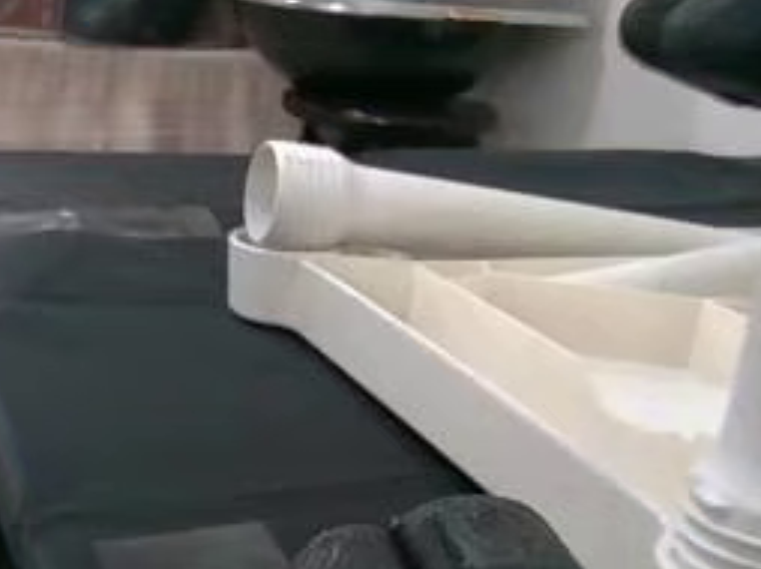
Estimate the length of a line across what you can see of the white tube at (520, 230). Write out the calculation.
True size: about 21.5 cm
Endpoints: (246, 191), (673, 252)
Size in the image = sqrt((673 - 246)^2 + (252 - 191)^2) = 431 px
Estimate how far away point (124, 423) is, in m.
0.464
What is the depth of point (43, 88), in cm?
149.5
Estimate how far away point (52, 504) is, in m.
0.406
